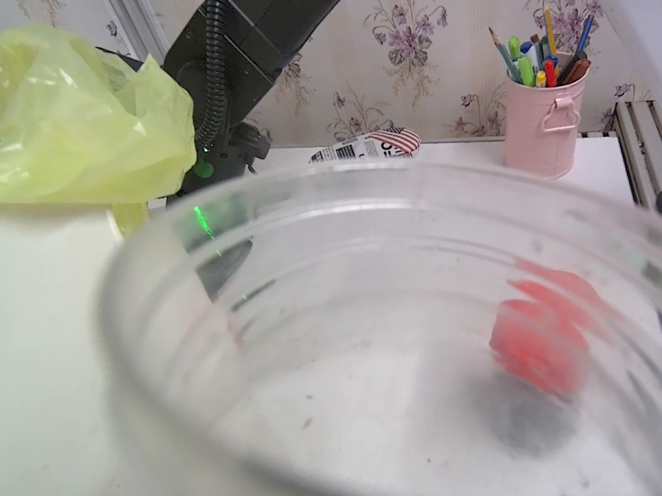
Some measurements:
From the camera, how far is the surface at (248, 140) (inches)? 13.7
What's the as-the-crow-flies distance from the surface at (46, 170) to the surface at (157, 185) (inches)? 1.7
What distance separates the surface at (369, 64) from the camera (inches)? 28.5
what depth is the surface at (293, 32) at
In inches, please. 11.6
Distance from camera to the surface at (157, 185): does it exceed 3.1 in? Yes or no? Yes.
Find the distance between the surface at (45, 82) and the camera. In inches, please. 6.1
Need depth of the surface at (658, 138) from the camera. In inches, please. 21.7
